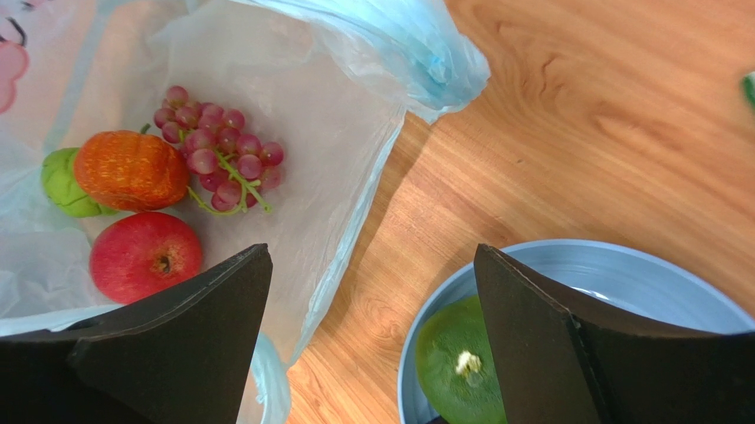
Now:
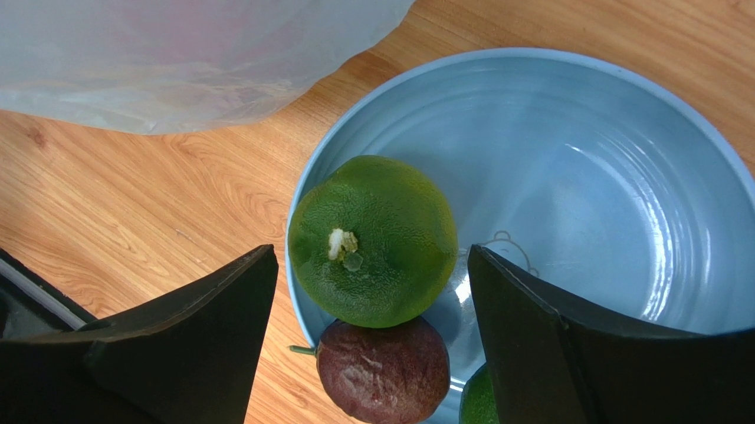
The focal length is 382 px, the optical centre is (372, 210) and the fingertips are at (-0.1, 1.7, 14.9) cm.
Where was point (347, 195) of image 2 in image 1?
[476, 327]
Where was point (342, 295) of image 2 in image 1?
[460, 403]
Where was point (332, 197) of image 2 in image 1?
[464, 327]
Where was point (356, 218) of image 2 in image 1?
[482, 347]
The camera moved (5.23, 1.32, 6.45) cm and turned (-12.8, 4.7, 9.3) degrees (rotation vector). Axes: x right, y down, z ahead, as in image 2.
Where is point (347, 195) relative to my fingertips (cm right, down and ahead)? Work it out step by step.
Match in image 1: (476, 327)
Lens distortion: small
Without the rotation = (476, 327) rotated by (12.8, -4.7, -9.3) degrees = (450, 223)
Parallax in x = 450 - 347 = 103 px
Pixels from centre = 450 - 372 = 78 px
Depth = (focal length * move right - pixels from centre * move ahead) / parallax = (382 * 5.23 - 78 * 6.45) / 103 = (1997.86 - 503.1) / 103 = 1494.76 / 103 = 14.5 cm
Right of the camera = (x - centre x) * depth / focal length = (347 - 372) * 14.5 / 382 = -0.9 cm
Down from the camera = (y - centre y) * depth / focal length = (195 - 210) * 14.5 / 382 = -0.6 cm
Offset = (right, down, depth) - fingertips = (-0.9, -0.6, 14.5) - (-0.1, 1.7, 14.9) = (-0.8, -2.3, -0.4) cm
Between the fingers? no
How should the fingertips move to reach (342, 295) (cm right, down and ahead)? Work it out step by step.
Match in image 1: (460, 403)
Lens distortion: small
Without the rotation = (460, 403) rotated by (12.8, -4.7, -9.3) degrees = (443, 291)
Parallax in x = 443 - 342 = 101 px
Pixels from centre = 443 - 372 = 71 px
Depth = (focal length * move right - pixels from centre * move ahead) / parallax = (382 * 5.23 - 71 * 6.45) / 101 = (1997.86 - 457.95) / 101 = 1539.91 / 101 = 15.2 cm
Right of the camera = (x - centre x) * depth / focal length = (342 - 372) * 15.2 / 382 = -1.2 cm
Down from the camera = (y - centre y) * depth / focal length = (295 - 210) * 15.2 / 382 = 3.4 cm
Offset = (right, down, depth) - fingertips = (-1.2, 3.4, 15.2) - (-0.1, 1.7, 14.9) = (-1.1, 1.7, 0.3) cm
Between the fingers? maybe
